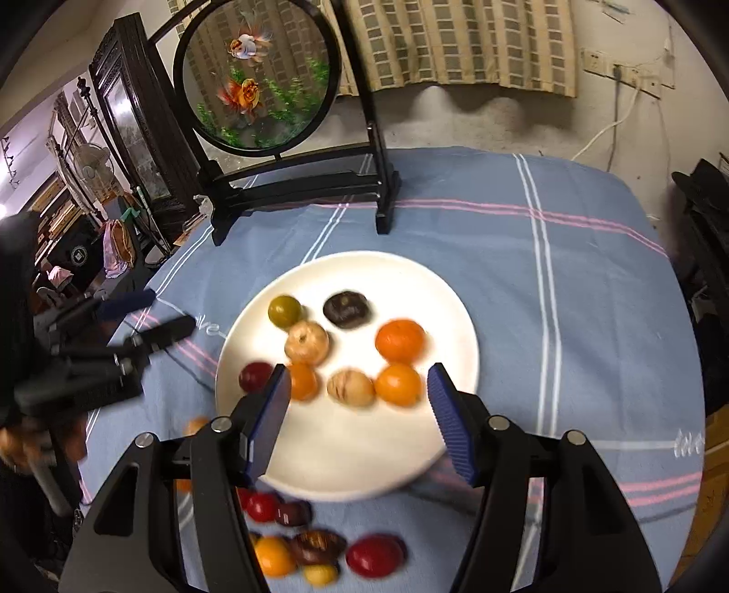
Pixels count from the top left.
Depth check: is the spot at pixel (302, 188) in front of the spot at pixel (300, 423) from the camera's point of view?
no
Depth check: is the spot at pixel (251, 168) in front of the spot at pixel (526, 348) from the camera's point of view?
no
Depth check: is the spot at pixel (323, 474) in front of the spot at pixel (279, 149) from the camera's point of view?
yes
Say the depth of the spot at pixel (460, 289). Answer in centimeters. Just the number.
28.6
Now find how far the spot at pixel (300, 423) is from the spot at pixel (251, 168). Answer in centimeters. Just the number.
41.7
